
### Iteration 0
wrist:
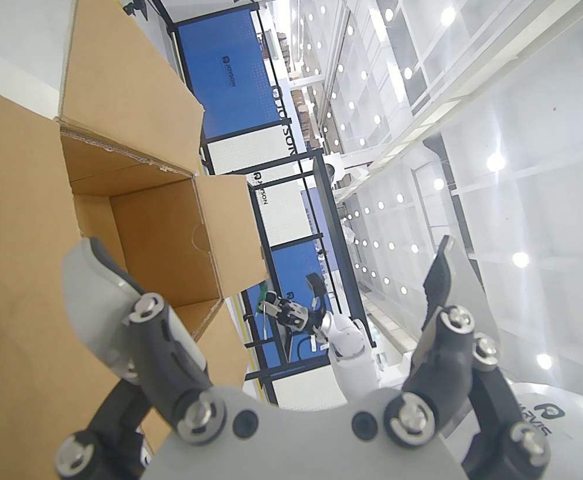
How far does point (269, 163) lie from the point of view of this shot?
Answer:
Roughly 1.06 meters.

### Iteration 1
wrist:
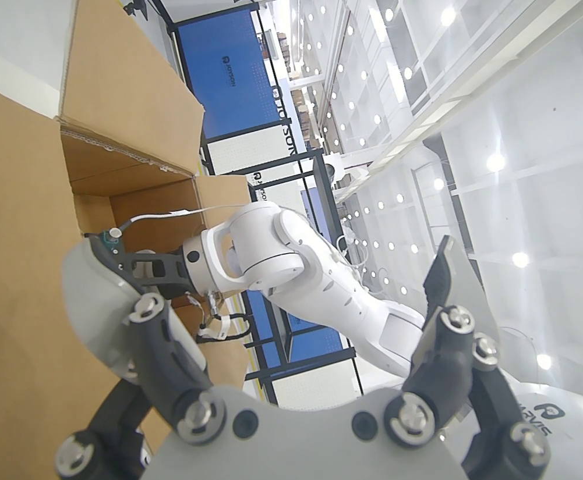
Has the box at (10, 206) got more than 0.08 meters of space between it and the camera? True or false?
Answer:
True.
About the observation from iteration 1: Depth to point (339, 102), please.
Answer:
Roughly 6.00 meters.
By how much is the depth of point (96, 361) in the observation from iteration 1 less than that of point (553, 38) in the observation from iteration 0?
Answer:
2.80 meters.
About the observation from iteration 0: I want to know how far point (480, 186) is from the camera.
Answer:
Roughly 4.45 meters.
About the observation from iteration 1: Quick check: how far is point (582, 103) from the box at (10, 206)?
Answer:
Roughly 4.92 meters.
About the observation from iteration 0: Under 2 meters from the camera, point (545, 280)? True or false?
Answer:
False.
